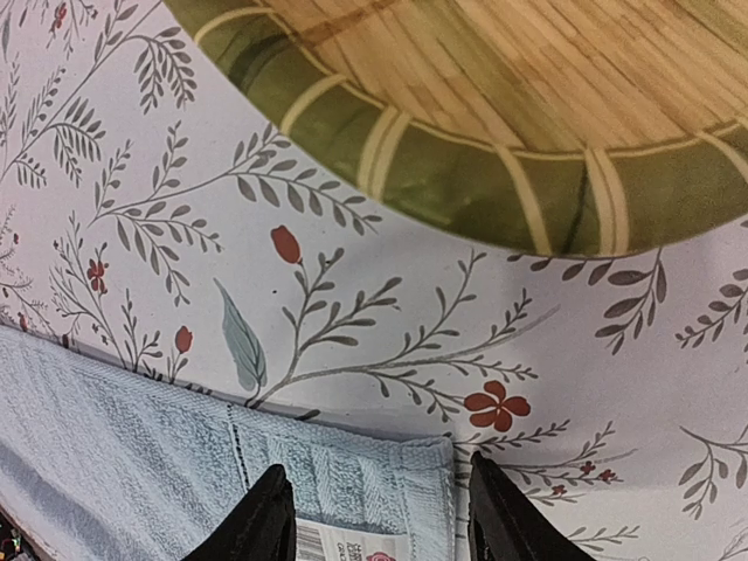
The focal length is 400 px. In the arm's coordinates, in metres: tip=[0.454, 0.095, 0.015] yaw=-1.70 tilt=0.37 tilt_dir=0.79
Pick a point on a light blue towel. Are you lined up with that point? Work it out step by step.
Light blue towel: pixel (123, 466)
Where the gripper would land: (384, 474)
Error right in the picture ≈ -0.127 m
Error up in the picture ≈ -0.044 m (measured in the arm's xy plane; from this camera angle, the point appears above the landing spot)
Picture right, in the arm's axes = (cos(yaw), sin(yaw)) = (cos(-1.70), sin(-1.70)) = (-0.129, -0.992)
Picture up, in the arm's axes = (-sin(yaw), cos(yaw)) = (0.992, -0.129)
Move = error right × picture right + error up × picture up = -0.127 × (-0.129, -0.992) + (-0.044) × (0.992, -0.129) = (-0.027, 0.132) m
New position = tip + move = (0.454, 0.095) + (-0.027, 0.132) = (0.427, 0.227) m
Distance to move = √((-0.027)² + 0.132²) = 0.135 m
Lined up (within 0.02 m)? 0.135 ≥ 0.02, so no
